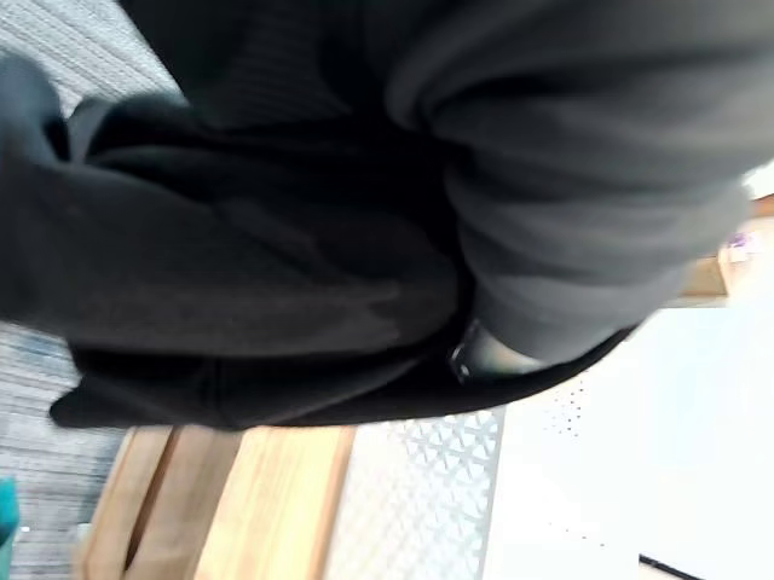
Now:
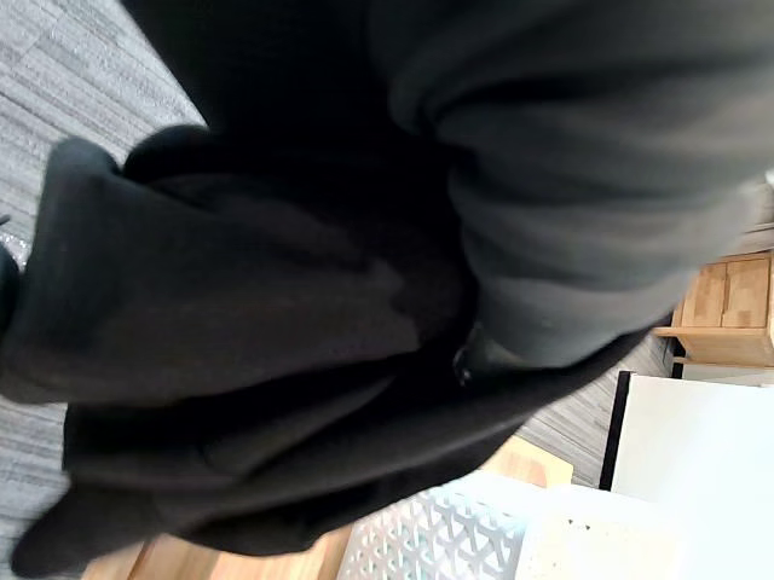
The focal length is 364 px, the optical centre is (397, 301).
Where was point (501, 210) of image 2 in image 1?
on the gripper
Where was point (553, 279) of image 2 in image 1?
on the gripper
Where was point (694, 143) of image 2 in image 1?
on the gripper
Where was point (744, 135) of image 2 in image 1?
on the gripper
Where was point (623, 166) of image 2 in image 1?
on the gripper
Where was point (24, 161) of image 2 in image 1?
out of view
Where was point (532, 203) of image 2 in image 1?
on the gripper
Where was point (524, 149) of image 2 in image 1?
on the gripper
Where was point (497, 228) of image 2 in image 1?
on the gripper
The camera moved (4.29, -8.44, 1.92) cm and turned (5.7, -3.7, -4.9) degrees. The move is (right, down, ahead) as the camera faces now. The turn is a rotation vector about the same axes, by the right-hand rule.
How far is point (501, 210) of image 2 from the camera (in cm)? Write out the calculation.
In image 1: it moves with the camera, so can't triangulate
Depth ≈ 7.8 cm
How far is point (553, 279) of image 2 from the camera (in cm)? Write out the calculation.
In image 1: it moves with the camera, so can't triangulate
Depth ≈ 8.3 cm
